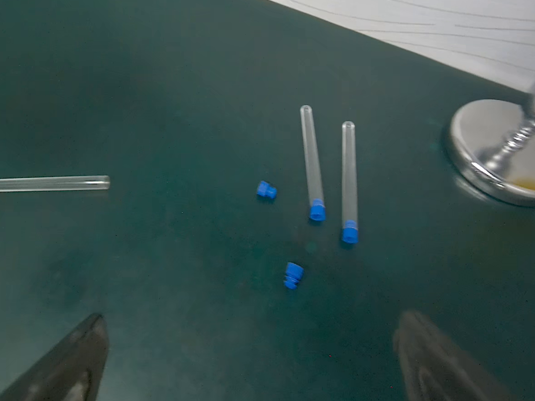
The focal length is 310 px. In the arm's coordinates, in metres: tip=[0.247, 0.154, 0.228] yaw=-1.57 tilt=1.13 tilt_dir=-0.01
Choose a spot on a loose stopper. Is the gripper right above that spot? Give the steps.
Loose stopper: pixel (294, 273)
Going straight down, the gripper lands at: (244, 387)
Offset right in the image: about 0.050 m
Offset up in the image: about 0.089 m
Image right, in the arm's axes = (cos(yaw), sin(yaw)) = (cos(-1.57), sin(-1.57)) = (0.001, -1.000)
Image up, in the arm's axes = (-sin(yaw), cos(yaw)) = (1.000, 0.001)
Move = offset right * image right + offset up * image up = 0.050 * (0.001, -1.000) + 0.089 * (1.000, 0.001) = (0.089, -0.050) m
Goal = tip + move = (0.247, 0.154) + (0.089, -0.050) = (0.336, 0.104) m
Distance to move = sqrt(0.089^2 + (-0.050)^2) = 0.102 m
Lined up (within 0.02 m)? 0.102 >= 0.02, so no
